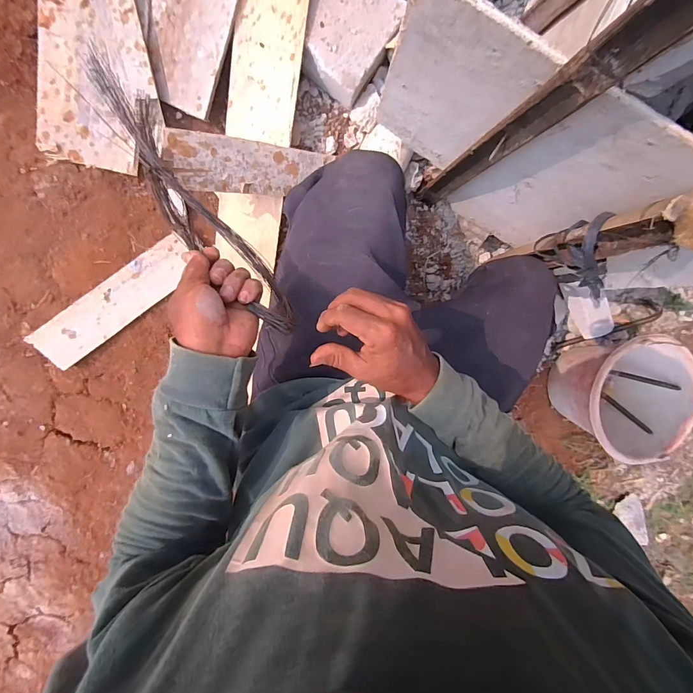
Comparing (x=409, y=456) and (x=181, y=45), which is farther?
(x=181, y=45)

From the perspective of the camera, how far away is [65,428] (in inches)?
27.19

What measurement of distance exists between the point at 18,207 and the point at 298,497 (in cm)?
63.0

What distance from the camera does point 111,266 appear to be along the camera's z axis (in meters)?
0.617

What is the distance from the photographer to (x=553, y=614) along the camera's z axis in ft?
0.690

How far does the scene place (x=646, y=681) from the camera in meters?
0.191

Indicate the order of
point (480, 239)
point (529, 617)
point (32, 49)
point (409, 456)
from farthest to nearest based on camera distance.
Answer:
point (480, 239)
point (32, 49)
point (409, 456)
point (529, 617)

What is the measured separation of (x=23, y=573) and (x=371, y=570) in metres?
1.037

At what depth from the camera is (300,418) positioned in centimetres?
40.8

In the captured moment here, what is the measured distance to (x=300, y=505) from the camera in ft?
0.808

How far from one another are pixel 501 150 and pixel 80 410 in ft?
2.566

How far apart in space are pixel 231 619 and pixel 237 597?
1.0cm

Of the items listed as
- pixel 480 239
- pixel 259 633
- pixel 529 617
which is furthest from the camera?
pixel 480 239

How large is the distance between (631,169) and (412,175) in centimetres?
37.2

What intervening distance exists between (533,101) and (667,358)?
787 mm

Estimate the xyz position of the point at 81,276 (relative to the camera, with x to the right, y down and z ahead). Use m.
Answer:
(-0.423, -0.112, 0.610)

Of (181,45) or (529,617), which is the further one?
(181,45)

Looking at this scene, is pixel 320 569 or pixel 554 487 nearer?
pixel 320 569

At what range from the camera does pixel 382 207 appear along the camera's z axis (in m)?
0.498

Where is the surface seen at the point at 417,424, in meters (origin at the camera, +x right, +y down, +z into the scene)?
(0.074, 0.081, 0.384)

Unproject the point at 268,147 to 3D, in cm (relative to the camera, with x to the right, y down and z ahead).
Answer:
(-11.6, -30.1, 56.6)

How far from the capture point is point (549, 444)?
3.183ft

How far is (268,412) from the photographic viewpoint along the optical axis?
1.457 feet
